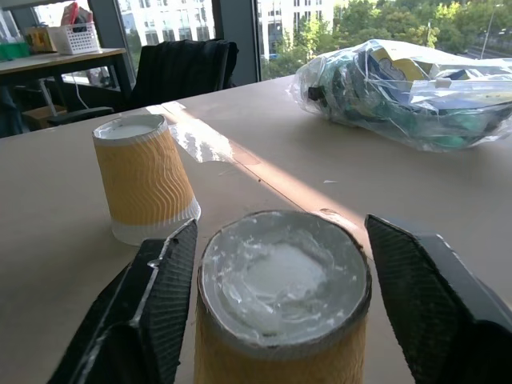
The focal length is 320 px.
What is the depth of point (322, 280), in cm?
8.4
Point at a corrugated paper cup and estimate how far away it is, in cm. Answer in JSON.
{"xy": [148, 190], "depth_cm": 22.5}
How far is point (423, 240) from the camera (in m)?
0.07
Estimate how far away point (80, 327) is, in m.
0.06
